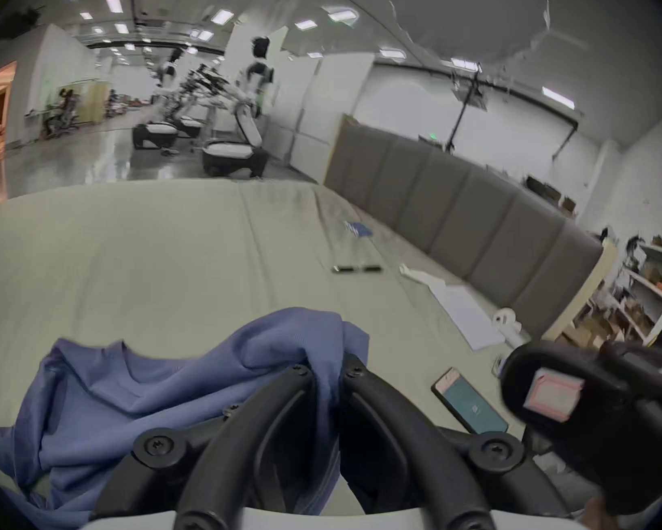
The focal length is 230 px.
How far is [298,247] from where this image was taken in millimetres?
525

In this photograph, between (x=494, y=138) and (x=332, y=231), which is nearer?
(x=332, y=231)

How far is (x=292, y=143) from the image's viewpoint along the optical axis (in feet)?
9.902

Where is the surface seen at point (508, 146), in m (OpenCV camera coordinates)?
(4.673, -3.079, 4.290)

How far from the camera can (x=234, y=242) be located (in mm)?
465

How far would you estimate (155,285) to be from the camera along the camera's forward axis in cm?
29.6

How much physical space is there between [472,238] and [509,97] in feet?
22.315

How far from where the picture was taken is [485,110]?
440.1 centimetres

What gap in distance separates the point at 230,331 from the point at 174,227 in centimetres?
31.2

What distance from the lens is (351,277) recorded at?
49.4cm

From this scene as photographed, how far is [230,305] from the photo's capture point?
1.071 ft

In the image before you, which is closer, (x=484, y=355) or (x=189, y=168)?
(x=484, y=355)

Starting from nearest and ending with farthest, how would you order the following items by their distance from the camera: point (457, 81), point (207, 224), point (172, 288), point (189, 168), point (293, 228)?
point (172, 288)
point (207, 224)
point (293, 228)
point (189, 168)
point (457, 81)

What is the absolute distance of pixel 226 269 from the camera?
15.26 inches

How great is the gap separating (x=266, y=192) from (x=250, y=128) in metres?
1.796

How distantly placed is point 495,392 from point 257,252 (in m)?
0.551

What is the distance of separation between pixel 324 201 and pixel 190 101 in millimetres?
4546

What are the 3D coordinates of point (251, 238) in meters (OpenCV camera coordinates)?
(-0.180, -0.059, 0.500)

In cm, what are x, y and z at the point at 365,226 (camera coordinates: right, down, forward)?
(11.7, -13.3, 77.4)

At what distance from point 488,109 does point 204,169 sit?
6883 mm

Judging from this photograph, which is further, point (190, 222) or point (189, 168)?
point (189, 168)

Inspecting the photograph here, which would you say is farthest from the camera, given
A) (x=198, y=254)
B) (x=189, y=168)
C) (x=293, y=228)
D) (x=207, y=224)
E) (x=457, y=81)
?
(x=457, y=81)

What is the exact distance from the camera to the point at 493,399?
0.303m
